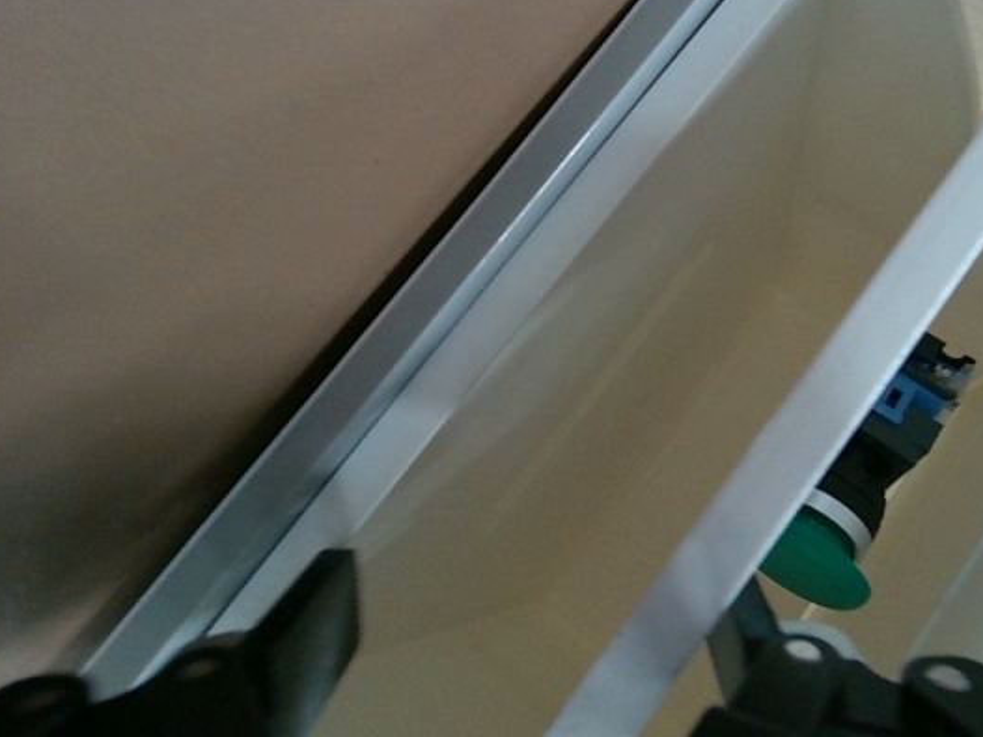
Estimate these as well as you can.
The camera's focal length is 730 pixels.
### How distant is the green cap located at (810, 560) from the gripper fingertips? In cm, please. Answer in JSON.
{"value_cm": 7.2}

